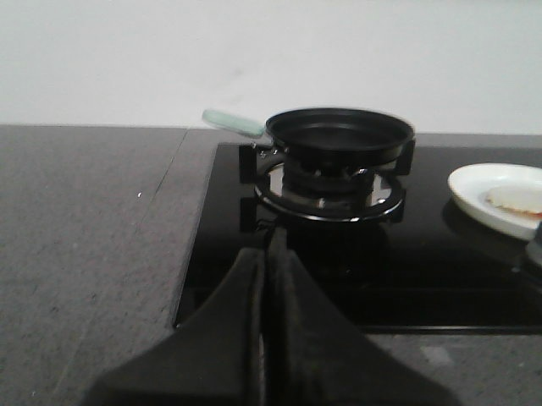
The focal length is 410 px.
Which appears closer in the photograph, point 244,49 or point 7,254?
point 7,254

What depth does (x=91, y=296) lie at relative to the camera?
0.328 meters

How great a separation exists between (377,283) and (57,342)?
243 mm

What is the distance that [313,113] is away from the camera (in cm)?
54.9

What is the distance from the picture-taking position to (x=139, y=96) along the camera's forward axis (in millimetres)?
735

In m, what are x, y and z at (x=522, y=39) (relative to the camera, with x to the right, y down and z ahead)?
(0.428, -0.248, 0.715)

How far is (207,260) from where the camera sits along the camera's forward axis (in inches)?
14.58

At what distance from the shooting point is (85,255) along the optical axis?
37.9 centimetres

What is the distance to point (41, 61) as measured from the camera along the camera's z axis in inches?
27.55

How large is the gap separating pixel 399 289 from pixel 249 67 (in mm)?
498

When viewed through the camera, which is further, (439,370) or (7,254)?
(7,254)

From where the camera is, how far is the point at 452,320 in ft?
1.016

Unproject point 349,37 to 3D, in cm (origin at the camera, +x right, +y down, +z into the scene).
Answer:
(13.1, -24.8, 70.4)

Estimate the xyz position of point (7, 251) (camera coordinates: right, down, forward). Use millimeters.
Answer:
(-240, 61, 381)

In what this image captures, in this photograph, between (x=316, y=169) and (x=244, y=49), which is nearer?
(x=316, y=169)

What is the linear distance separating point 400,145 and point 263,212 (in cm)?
16.0

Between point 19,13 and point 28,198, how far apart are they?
0.364 meters

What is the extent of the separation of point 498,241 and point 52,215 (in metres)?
0.458

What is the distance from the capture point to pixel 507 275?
364 mm

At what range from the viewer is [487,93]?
0.755 meters

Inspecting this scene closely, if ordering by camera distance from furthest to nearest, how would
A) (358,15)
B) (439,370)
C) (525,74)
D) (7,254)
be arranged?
1. (525,74)
2. (358,15)
3. (7,254)
4. (439,370)

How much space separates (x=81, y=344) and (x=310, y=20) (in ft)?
1.932

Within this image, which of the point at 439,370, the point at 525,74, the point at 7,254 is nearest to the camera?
the point at 439,370
